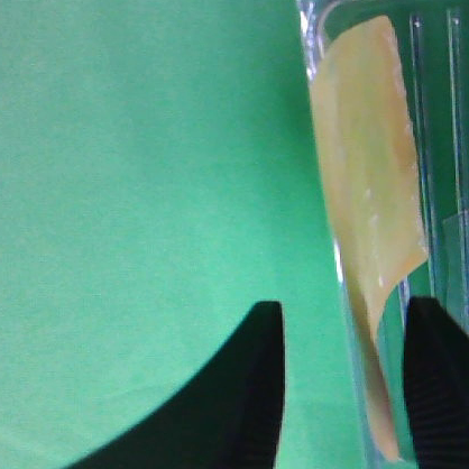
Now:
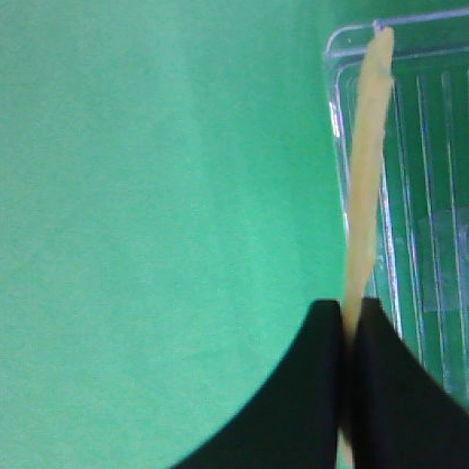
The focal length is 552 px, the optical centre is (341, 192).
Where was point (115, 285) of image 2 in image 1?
[26, 305]
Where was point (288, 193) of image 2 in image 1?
[257, 184]
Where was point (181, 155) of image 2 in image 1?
[96, 131]
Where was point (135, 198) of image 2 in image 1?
[38, 191]
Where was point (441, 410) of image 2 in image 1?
on the gripper
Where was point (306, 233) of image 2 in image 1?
[285, 239]
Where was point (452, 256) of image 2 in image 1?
out of view
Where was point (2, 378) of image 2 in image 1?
out of view
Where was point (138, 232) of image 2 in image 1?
[49, 238]
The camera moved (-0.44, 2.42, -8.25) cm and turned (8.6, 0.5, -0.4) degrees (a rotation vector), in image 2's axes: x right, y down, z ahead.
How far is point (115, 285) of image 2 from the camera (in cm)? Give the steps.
Match in image 1: (26, 305)
Lens distortion: small
With the camera's turn undone = (26, 305) rotated by (-8.6, -0.5, 0.4) degrees = (5, 393)
Shift in x = 5 - 115 = -110 px
Pixels from centre = 5 - 341 = -336 px
Depth = (focal length * move right - pixels from centre * move ahead) / shift = (552 * (-0.44) - (-336) * (-8.25)) / (-110) = (-242.88 - 2772) / (-110) = -3014.88 / (-110) = 27.4 cm
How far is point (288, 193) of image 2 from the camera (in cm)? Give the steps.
Match in image 1: (257, 184)
Lens distortion: small
With the camera's turn undone = (257, 184) rotated by (-8.6, -0.5, 0.4) degrees = (251, 267)
Shift in y = 267 - 193 = 74 px
Pixels from centre = 267 - 192 = 75 px
Depth = (focal length * move down - pixels from centre * move ahead) / shift = (552 * 2.42 - 75 * (-8.25)) / 74 = (1335.84 - (-618.75)) / 74 = 1954.59 / 74 = 26.4 cm
